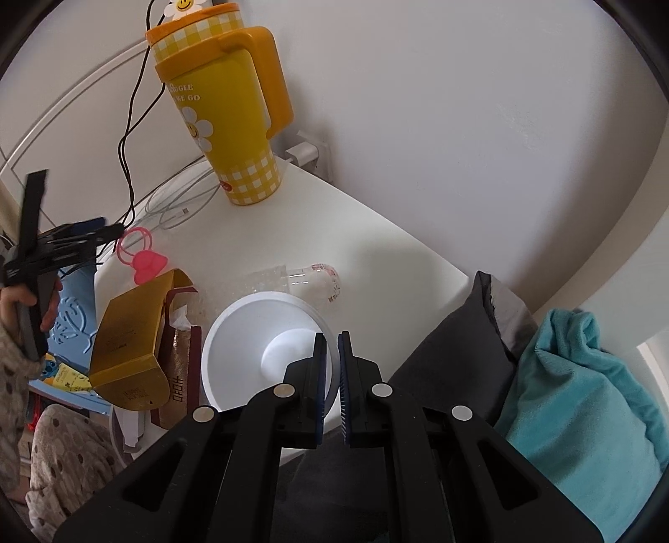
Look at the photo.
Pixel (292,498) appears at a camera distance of 114 millimetres.
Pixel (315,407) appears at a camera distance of 74 millimetres.
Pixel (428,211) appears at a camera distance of 318 millimetres.
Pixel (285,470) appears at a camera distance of 141 millimetres.
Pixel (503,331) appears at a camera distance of 165 millimetres.
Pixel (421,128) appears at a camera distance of 237 millimetres.
